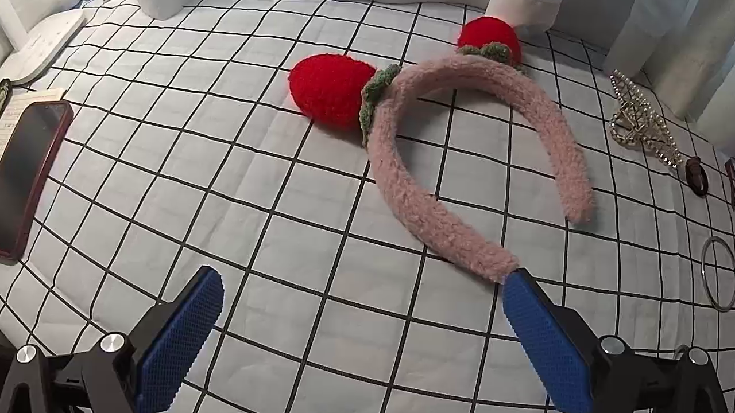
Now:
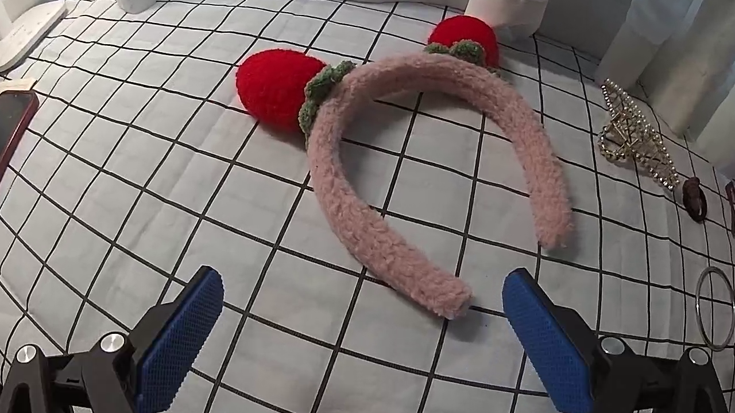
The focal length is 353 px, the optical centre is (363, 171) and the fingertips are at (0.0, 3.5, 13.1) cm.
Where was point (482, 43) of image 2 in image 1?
[509, 44]
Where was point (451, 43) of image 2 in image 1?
[481, 45]
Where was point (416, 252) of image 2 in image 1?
[471, 229]
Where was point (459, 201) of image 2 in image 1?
[498, 185]
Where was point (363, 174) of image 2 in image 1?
[414, 165]
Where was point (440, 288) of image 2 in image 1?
[494, 258]
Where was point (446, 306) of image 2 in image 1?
[500, 273]
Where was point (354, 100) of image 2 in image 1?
[404, 100]
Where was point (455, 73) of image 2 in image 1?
[486, 72]
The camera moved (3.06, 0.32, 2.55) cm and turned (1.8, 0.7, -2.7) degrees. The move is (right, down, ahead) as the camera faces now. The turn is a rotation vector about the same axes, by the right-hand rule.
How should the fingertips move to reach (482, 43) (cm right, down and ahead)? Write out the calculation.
Match in image 1: (509, 44)
Lens distortion: too large to triangulate
Depth by eye: about 23.0 cm
Right of the camera: about 8.5 cm
Down from the camera: about -9.2 cm
From the fingertips = (right, down, depth) - fingertips = (8.5, -9.2, 23.0) - (0.0, 3.5, 13.1) = (8.5, -12.7, 9.9) cm
Between the fingers? no
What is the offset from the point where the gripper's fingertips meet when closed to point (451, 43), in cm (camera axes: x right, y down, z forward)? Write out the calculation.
Match in image 1: (481, 45)
Lens distortion: too large to triangulate
Depth by eye: about 22.9 cm
Right of the camera: about 6.1 cm
Down from the camera: about -8.9 cm
From the fingertips = (right, down, depth) - fingertips = (6.1, -8.9, 22.9) - (0.0, 3.5, 13.1) = (6.1, -12.4, 9.8) cm
Between the fingers? no
